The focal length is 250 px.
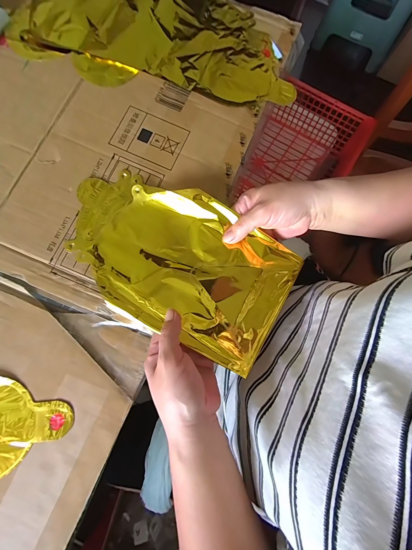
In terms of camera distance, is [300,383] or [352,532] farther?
[300,383]

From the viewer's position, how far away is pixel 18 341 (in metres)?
0.283

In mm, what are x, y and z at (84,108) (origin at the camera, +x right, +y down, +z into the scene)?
(-164, -225, 339)

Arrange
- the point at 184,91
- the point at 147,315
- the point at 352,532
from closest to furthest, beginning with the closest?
the point at 352,532 → the point at 147,315 → the point at 184,91

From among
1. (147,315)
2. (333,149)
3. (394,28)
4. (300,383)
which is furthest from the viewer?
(394,28)

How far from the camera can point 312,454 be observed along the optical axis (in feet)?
0.540

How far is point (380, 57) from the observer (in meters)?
1.362

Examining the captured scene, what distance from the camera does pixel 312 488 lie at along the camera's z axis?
156mm

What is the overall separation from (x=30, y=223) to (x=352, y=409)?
0.374m

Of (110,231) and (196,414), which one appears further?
(110,231)

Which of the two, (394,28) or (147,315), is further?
(394,28)

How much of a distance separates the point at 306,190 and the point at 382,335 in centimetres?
16.5

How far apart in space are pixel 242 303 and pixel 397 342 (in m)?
0.145

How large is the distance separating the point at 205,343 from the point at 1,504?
0.263 metres

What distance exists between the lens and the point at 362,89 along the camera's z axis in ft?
4.930

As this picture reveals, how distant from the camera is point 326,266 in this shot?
672 mm

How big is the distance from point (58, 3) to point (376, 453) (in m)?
0.622

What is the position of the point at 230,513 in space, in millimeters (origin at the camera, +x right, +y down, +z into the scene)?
(21, 204, 215)

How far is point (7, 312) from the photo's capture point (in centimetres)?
28.8

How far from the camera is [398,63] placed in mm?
1358

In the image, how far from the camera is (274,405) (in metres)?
0.238

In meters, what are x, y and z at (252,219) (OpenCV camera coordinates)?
(0.052, -0.062, 0.279)

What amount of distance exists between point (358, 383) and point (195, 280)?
0.583 ft
